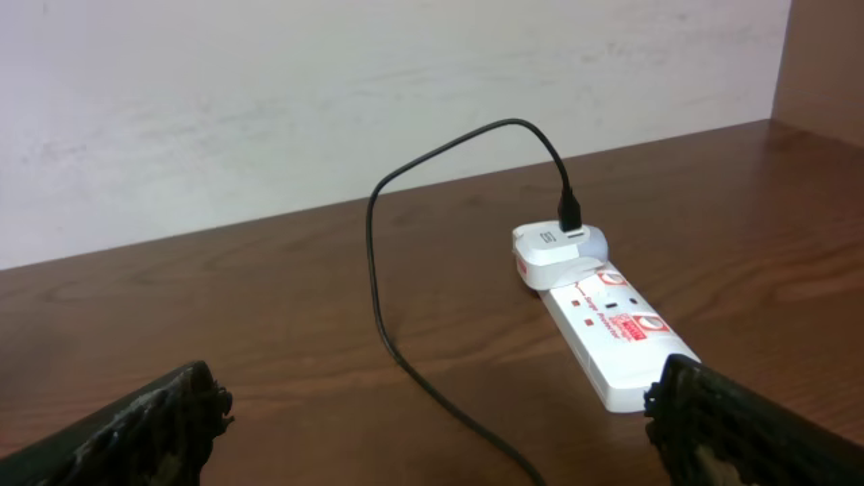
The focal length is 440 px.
[INFO] the socket at pixel 614,324 left/right of gripper: right
[INFO] the charger at pixel 551,255 offset from gripper (L/R) (inches): right: 3.6
[INFO] forward gap from the fingertips along the gripper's pointing direction to the charger at pixel 551,255 (inches): 9.0
[INFO] forward gap from the fingertips along the gripper's pointing direction to the socket at pixel 614,324 (inches): 7.0
